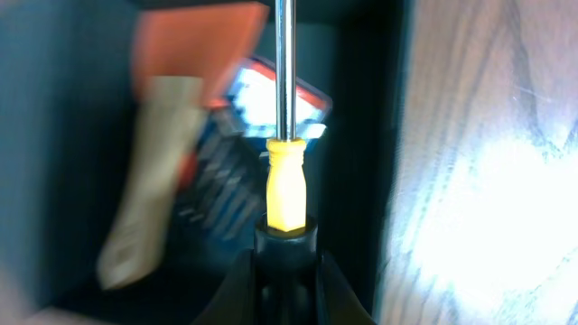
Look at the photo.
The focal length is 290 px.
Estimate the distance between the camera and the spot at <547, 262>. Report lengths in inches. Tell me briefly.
Around 7.4 in.

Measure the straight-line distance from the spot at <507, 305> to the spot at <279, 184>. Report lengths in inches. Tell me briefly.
Close to 8.2 in.

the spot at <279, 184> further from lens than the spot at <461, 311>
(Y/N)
N

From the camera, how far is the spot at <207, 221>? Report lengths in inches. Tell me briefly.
8.8 in from the camera.

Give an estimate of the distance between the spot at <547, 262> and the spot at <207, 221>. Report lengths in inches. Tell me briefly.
About 9.2 in, straight-line.

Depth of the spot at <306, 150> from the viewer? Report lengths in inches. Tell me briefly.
Around 8.4 in.

